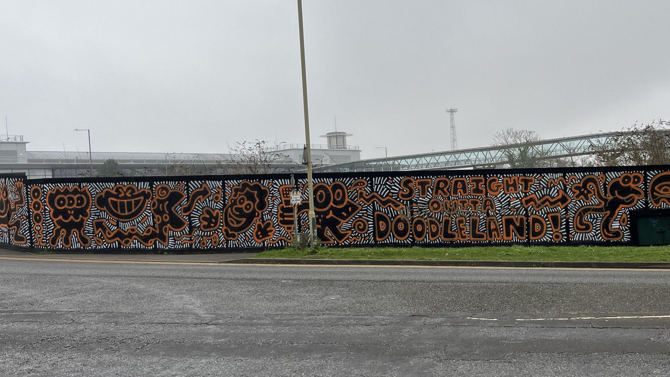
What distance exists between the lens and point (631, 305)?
8.79 meters

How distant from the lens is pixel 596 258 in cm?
1462

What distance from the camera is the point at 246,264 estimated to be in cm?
1652

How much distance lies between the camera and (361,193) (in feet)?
63.5

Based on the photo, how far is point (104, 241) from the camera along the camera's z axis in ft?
67.6

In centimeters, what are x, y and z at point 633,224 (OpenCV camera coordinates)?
(847, 102, 1797)

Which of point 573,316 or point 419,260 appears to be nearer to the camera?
point 573,316

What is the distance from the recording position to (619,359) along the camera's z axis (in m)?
6.12

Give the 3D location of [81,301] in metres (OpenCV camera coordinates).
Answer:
(-4.01, 1.79, 10.33)

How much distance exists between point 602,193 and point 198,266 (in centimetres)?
1137

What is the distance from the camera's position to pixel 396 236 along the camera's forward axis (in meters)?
19.1

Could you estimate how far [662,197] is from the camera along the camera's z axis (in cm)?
1792

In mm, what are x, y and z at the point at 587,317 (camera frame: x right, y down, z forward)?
(3217, 1648, 8079)

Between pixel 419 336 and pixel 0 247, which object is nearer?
pixel 419 336

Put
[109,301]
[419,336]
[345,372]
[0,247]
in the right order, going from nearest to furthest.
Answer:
[345,372]
[419,336]
[109,301]
[0,247]

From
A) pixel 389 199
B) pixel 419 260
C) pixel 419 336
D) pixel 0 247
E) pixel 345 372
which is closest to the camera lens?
pixel 345 372

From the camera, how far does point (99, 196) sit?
20.7m

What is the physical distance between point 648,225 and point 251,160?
25541 millimetres

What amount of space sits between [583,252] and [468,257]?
9.62 feet

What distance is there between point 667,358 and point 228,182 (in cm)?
1540

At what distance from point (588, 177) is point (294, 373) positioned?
47.6 ft

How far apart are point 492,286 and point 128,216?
13.3 m

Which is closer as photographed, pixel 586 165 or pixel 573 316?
pixel 573 316
